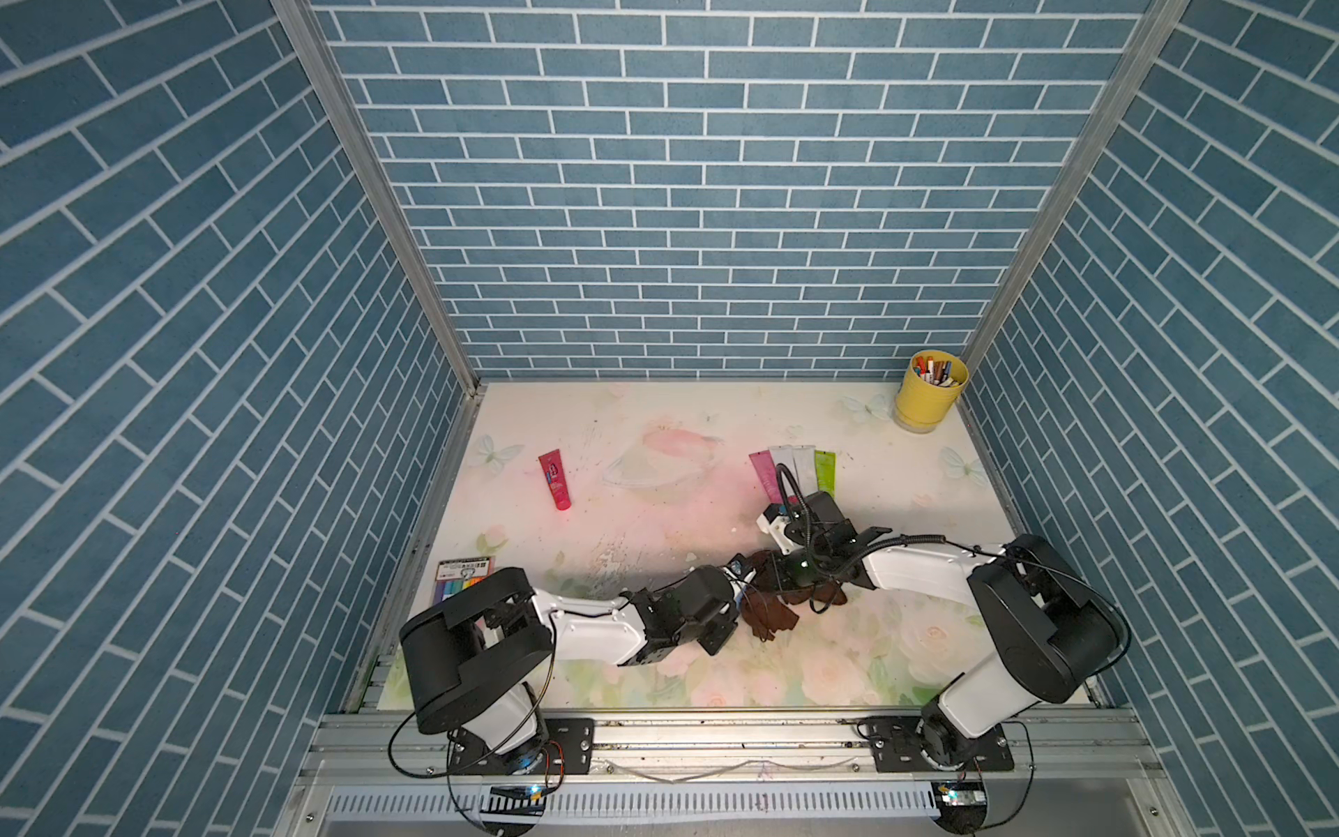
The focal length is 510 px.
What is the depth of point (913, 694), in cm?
80.6
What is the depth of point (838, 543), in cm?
74.3
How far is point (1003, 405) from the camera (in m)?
1.108
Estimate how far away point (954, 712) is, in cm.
63.6
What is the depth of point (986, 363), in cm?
117.5
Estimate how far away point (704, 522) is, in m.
1.000
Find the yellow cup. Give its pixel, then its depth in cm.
(932, 381), 109.6 cm
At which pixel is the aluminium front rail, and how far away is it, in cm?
(785, 747), 76.8 cm
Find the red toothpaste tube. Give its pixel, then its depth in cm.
(552, 464), 105.8 cm
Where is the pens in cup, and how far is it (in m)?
(939, 372), 1.094 m
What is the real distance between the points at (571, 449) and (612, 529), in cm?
21.8
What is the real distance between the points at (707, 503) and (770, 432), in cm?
23.5
